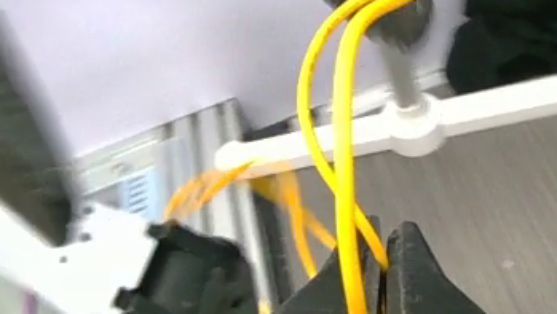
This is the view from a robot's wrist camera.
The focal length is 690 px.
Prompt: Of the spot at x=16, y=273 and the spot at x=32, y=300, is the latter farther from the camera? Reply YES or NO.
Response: YES

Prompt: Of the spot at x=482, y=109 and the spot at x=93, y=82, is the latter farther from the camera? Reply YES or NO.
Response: YES

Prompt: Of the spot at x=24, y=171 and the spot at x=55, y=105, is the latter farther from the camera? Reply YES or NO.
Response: YES

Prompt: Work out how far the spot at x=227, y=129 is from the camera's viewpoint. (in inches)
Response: roughly 29.0 in

